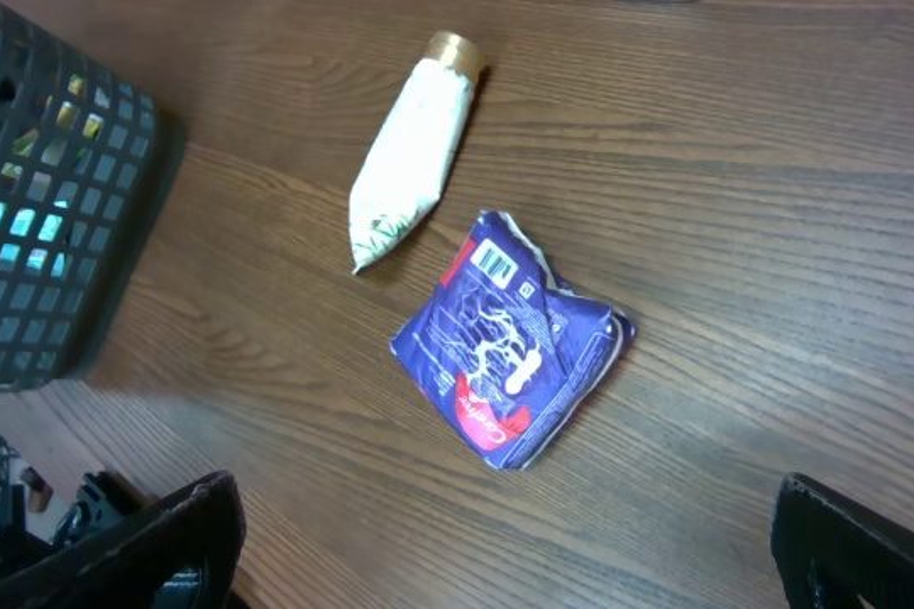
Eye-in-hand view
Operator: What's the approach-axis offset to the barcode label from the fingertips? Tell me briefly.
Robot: Still 0.268 metres.
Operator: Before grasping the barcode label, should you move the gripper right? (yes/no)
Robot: No
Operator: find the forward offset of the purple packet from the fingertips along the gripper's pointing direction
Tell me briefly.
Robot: About 0.229 metres, forward only.
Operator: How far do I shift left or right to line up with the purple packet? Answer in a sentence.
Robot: I'd say 0.003 metres to the right.
